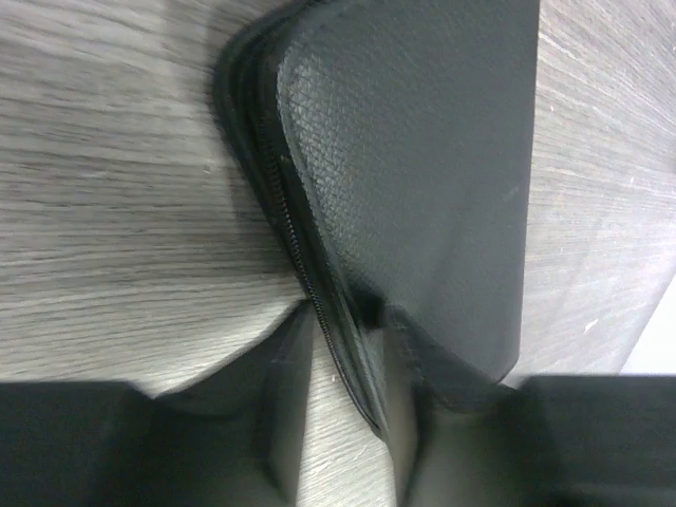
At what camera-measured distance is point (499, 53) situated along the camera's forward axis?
16.5 centimetres

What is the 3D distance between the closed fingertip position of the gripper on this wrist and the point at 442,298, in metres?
0.058

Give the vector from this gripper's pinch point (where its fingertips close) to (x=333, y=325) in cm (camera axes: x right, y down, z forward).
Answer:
(-0.4, 0.7, 1.0)

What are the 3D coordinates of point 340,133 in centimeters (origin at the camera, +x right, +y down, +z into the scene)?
(0.1, -3.4, 12.9)

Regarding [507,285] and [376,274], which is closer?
[376,274]

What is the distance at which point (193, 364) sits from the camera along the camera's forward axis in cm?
14.4

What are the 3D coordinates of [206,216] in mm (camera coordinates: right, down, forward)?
(-35, -10, 125)

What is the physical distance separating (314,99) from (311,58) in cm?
1.0

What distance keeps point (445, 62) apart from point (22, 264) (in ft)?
0.430

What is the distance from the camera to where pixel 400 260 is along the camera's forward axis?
164mm

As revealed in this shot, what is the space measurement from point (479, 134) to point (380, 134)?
5.4cm

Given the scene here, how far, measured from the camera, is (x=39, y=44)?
0.087m

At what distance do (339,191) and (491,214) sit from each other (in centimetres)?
9.2

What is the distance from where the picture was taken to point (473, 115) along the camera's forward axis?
0.547 ft

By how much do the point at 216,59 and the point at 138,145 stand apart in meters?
0.027

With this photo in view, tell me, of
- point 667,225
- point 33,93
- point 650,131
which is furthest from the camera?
point 667,225

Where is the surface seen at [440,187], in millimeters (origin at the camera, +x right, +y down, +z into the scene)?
(38, -24, 167)

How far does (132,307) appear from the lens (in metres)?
0.123

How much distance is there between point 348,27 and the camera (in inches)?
4.71

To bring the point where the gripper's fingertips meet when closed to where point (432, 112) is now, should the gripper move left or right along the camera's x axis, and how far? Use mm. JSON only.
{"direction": "right", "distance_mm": 30}

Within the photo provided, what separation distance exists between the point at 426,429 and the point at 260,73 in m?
0.090

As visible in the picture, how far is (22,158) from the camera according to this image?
0.307 feet

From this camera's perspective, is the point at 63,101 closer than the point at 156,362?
Yes

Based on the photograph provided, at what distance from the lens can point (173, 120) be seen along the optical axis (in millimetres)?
108

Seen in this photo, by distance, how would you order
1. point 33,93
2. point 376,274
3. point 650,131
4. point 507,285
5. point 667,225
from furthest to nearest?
1. point 667,225
2. point 650,131
3. point 507,285
4. point 376,274
5. point 33,93

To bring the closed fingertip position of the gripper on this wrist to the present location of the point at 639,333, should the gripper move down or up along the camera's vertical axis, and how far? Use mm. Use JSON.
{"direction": "down", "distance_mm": 96}

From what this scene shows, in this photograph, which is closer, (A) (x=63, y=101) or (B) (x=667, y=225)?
(A) (x=63, y=101)
